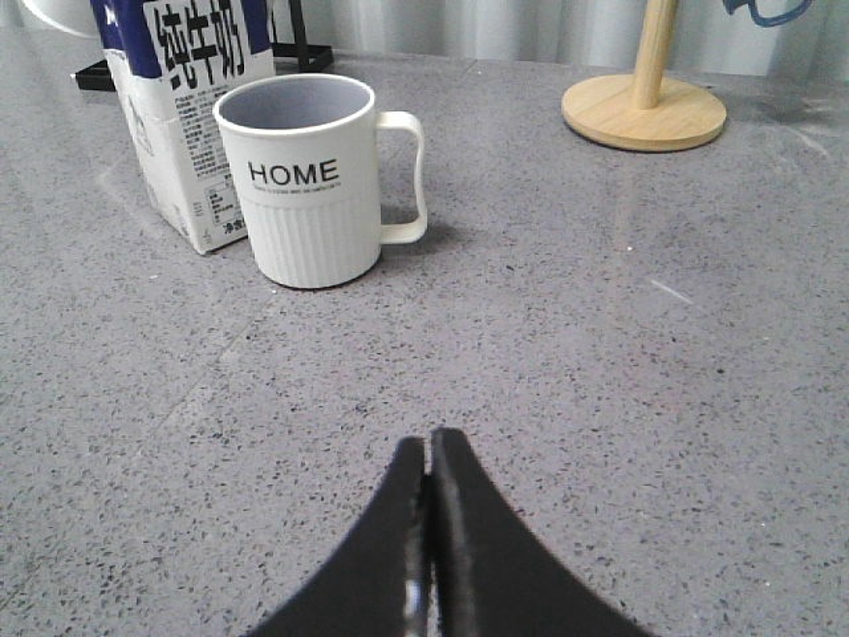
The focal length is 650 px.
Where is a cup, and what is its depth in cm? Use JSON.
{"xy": [299, 133], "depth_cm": 28.8}
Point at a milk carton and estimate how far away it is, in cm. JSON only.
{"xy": [178, 53], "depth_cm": 32.4}
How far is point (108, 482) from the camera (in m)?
0.261
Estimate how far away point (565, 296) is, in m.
0.347
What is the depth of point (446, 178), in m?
0.460
